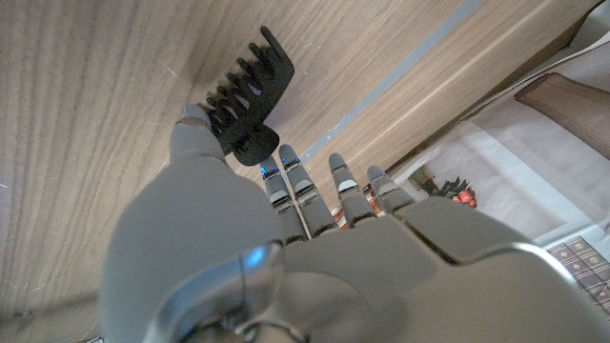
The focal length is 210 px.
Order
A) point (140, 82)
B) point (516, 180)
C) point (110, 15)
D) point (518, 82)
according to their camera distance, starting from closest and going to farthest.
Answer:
1. point (110, 15)
2. point (140, 82)
3. point (516, 180)
4. point (518, 82)

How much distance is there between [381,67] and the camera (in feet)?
0.719

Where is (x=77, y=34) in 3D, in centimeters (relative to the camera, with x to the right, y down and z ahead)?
(-11.7, -6.9, 11.2)

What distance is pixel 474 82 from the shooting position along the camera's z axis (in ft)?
1.057

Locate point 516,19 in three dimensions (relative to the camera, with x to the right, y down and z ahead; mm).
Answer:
(249, -167, 245)

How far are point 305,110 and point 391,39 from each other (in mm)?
98

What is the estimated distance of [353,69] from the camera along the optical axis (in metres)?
0.206

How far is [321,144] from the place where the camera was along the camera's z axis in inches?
11.31

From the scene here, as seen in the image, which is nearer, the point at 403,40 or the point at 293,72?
the point at 293,72

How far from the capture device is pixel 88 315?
1.481 ft

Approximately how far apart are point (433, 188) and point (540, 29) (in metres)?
0.241

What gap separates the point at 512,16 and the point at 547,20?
87 mm

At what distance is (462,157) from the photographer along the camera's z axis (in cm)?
37.1

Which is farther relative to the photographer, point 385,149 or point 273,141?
point 385,149

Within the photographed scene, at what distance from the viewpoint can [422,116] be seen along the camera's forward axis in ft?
1.122

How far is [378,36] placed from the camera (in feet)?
0.617

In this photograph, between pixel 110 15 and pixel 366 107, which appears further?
pixel 366 107

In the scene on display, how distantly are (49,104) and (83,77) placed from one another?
29mm

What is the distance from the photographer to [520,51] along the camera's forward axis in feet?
1.006

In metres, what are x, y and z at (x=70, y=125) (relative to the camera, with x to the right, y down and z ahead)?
(-0.157, -0.032, 0.145)

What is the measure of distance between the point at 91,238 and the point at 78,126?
17.2 cm

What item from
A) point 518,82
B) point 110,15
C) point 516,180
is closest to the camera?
point 110,15

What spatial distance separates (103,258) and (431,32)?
1.566 feet
